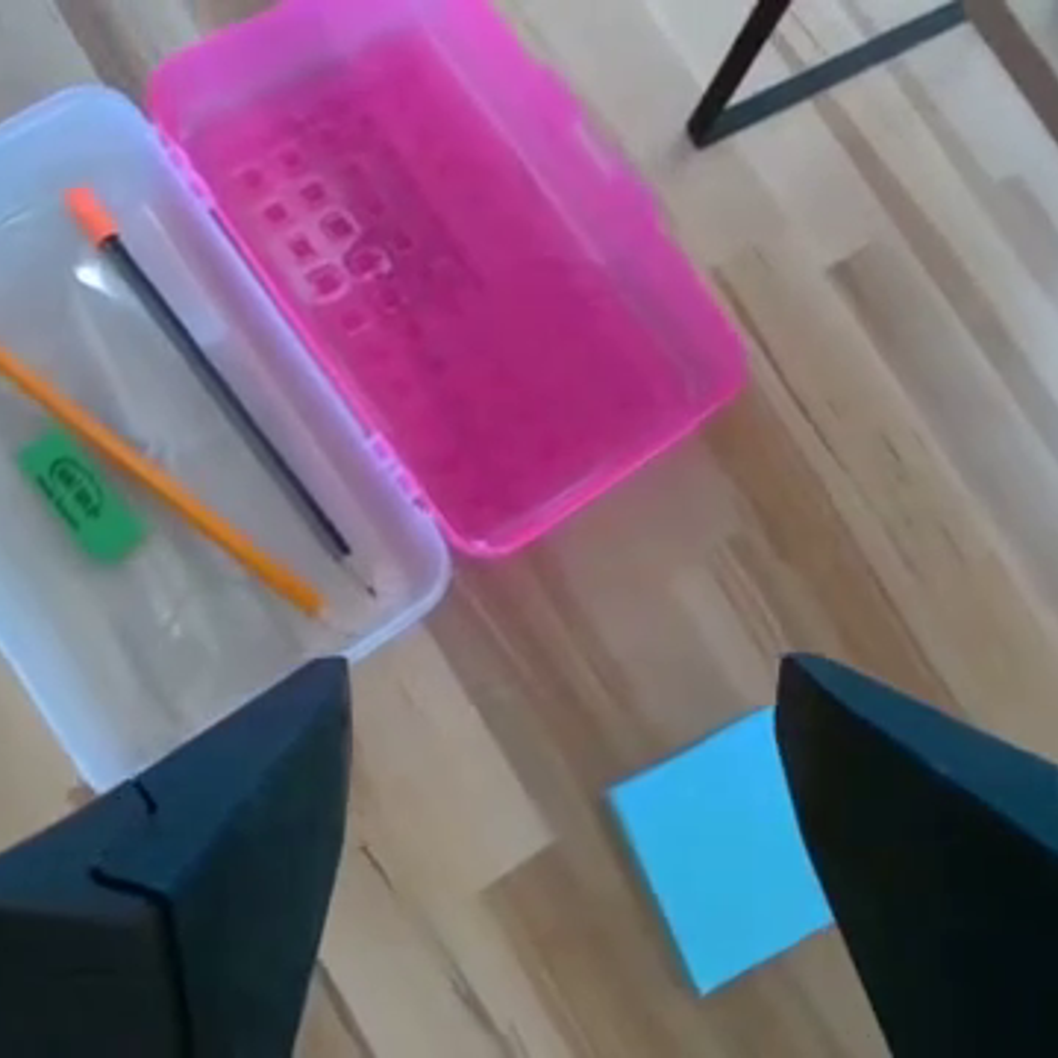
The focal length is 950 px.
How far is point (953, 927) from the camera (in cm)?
7.3
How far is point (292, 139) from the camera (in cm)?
37.3
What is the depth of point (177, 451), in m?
0.34
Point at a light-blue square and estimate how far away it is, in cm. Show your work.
Pixel: (727, 871)
Edge pixels: (684, 751), (784, 950)
Size in pixels = sqrt((784 - 684)^2 + (950 - 751)^2) = 223 px
True size ≈ 7.9 cm
Distance from the camera = focal length * true size / size in pixels = 950 * 7.9 / 223 = 33.7 cm
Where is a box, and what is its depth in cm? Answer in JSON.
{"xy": [192, 603], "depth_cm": 33.1}
